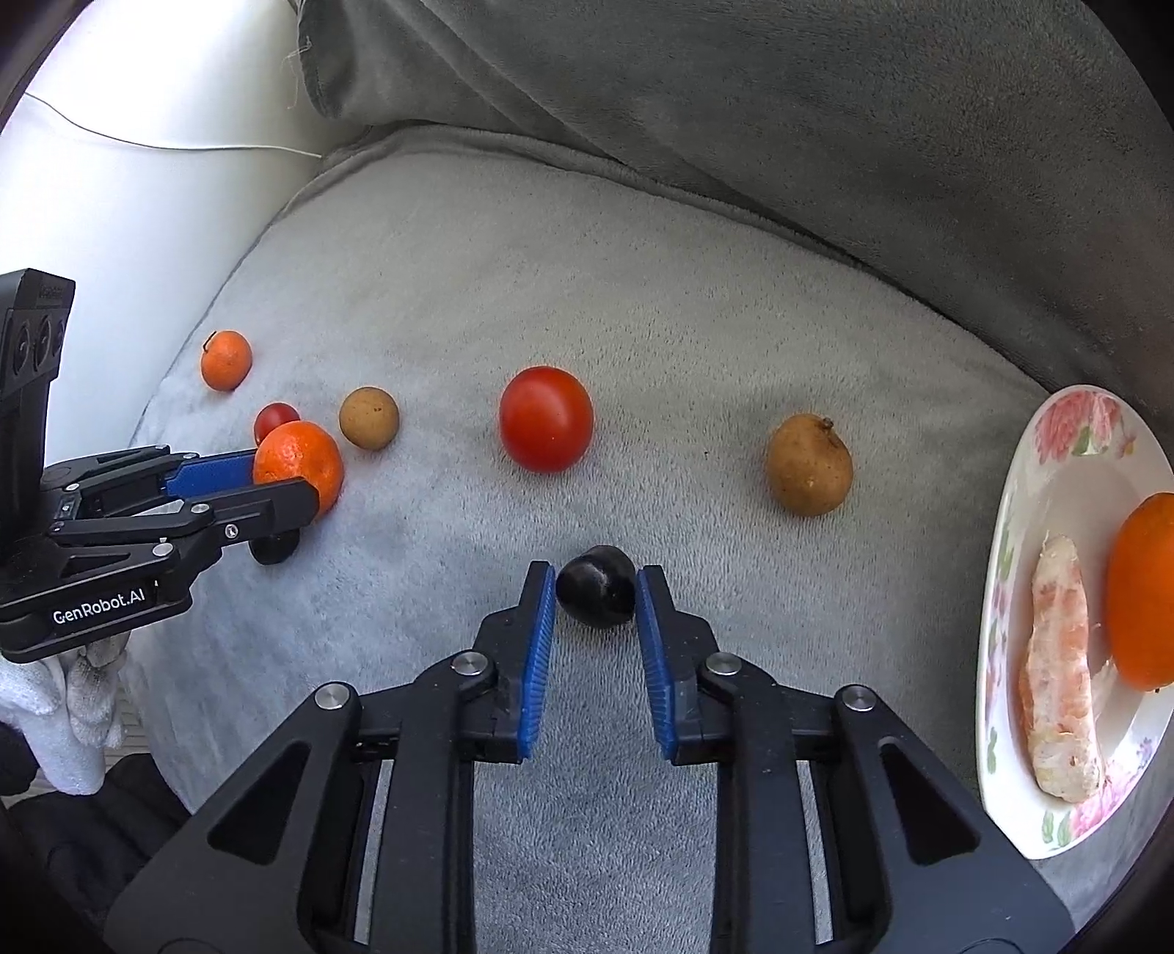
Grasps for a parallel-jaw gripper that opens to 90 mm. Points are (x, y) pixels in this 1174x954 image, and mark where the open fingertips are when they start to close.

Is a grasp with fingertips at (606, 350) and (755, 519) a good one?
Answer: No

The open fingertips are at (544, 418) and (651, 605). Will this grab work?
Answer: No

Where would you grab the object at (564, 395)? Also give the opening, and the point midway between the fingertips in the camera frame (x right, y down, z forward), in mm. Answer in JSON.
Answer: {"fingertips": [[486, 476], [621, 391]], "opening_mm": 54, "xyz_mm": [-12, -10, 151]}

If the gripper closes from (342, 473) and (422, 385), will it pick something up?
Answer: No

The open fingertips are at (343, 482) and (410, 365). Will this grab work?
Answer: No

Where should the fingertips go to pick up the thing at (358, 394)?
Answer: [[337, 406], [425, 442]]

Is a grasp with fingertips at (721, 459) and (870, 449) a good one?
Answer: Yes

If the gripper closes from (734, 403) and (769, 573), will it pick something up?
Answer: No

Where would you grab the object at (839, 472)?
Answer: [[740, 422], [863, 527]]

